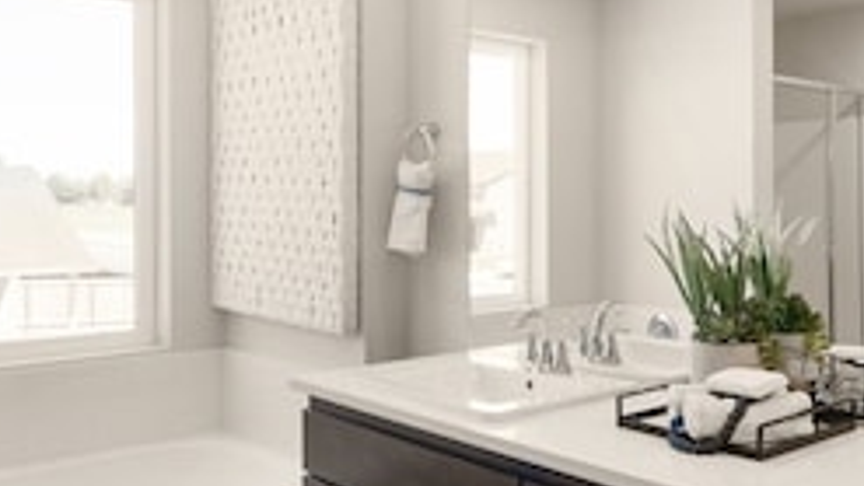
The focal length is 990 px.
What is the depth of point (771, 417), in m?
1.737
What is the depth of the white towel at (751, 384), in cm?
175.0
